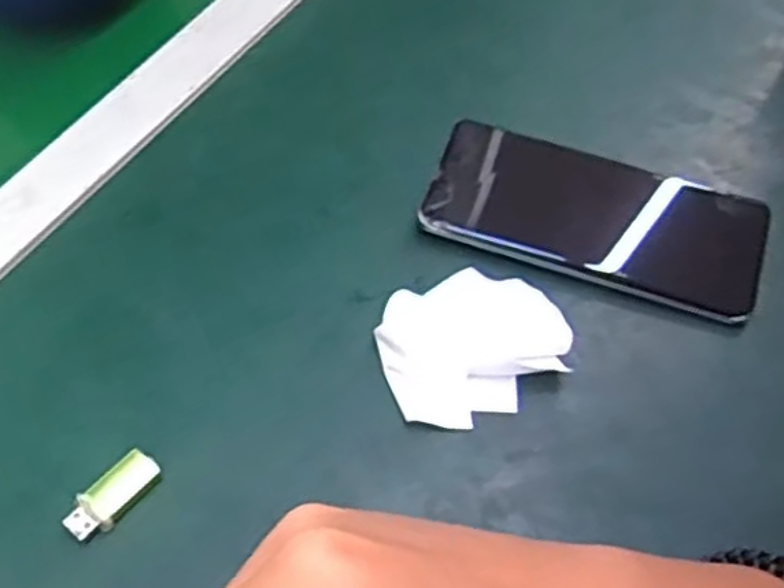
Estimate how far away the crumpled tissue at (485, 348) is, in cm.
39.9
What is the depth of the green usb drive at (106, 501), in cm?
37.4
